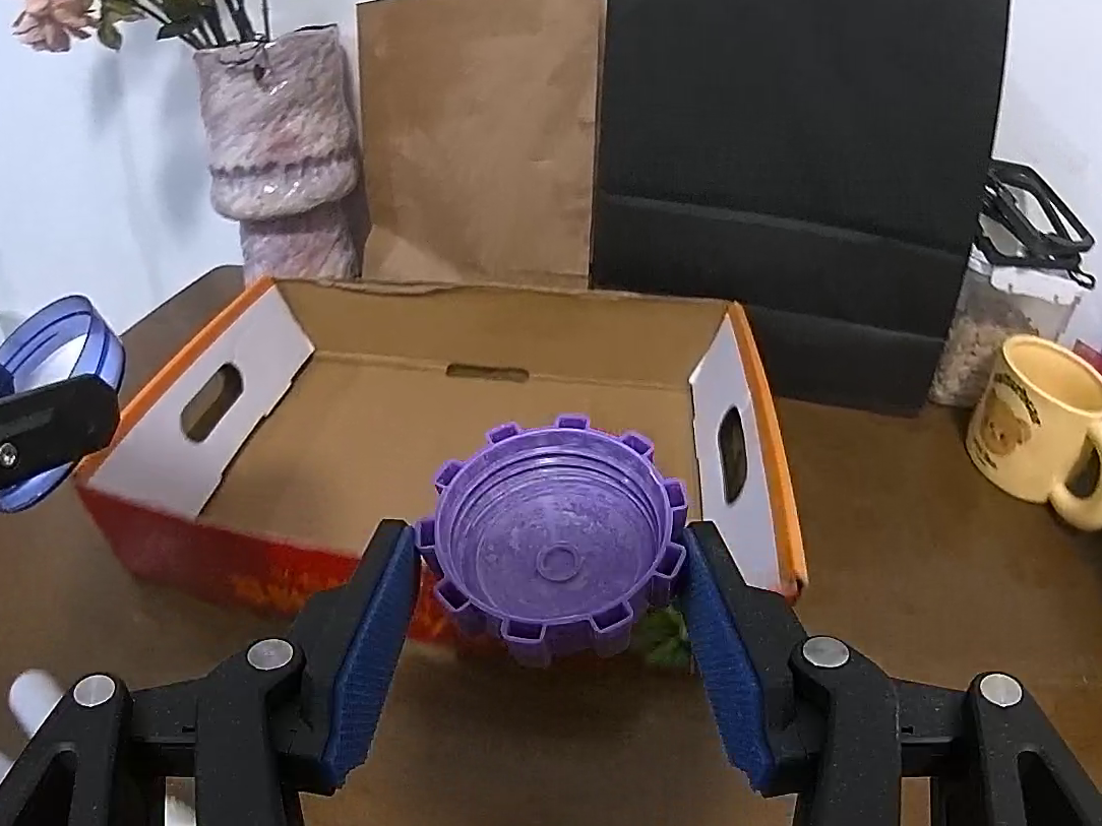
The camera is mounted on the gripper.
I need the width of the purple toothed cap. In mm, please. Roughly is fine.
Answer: 50 mm.
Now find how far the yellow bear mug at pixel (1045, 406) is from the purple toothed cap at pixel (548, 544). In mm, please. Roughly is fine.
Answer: 338 mm.
